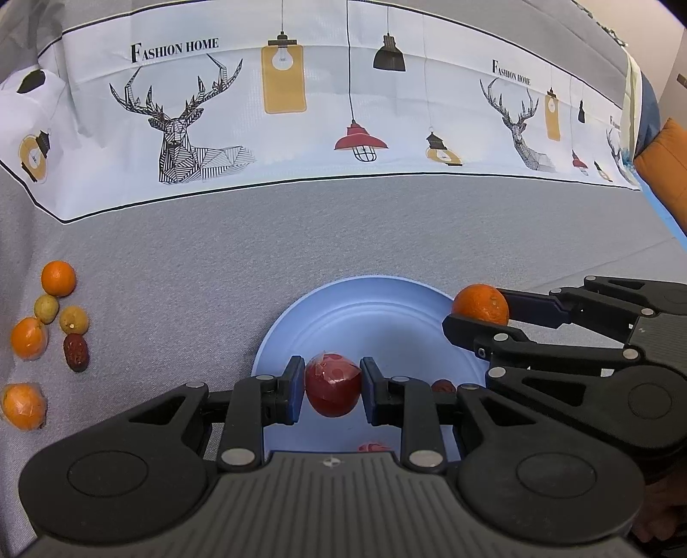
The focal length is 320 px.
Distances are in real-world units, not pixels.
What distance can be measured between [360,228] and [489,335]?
21.7cm

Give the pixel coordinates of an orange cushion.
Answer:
(665, 167)

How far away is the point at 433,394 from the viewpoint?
98mm

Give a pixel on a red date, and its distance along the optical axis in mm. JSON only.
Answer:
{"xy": [77, 352], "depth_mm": 191}

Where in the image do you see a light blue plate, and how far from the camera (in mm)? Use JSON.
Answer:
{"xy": [343, 309], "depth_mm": 260}

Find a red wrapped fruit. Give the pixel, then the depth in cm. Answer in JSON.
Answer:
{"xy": [332, 389], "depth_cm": 13.3}

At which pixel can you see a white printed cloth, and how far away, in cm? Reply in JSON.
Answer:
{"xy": [300, 128], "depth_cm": 40.6}

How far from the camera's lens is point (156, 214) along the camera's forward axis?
0.310 m

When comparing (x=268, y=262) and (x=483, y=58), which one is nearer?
(x=268, y=262)

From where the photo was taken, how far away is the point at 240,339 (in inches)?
9.59

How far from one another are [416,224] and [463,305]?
0.639 feet

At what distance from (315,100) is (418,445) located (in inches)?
18.12

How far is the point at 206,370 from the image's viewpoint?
22.3 cm

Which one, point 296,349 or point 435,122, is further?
point 435,122

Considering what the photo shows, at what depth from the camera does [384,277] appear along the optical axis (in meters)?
0.268

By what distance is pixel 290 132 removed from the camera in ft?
1.320

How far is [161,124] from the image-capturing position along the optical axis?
352 mm

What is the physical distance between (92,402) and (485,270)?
399mm

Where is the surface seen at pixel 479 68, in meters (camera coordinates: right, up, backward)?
(0.273, 0.412, -0.455)

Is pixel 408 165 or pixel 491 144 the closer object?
pixel 408 165

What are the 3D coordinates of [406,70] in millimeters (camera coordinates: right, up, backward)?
(115, 350, -422)

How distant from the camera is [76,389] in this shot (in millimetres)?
187
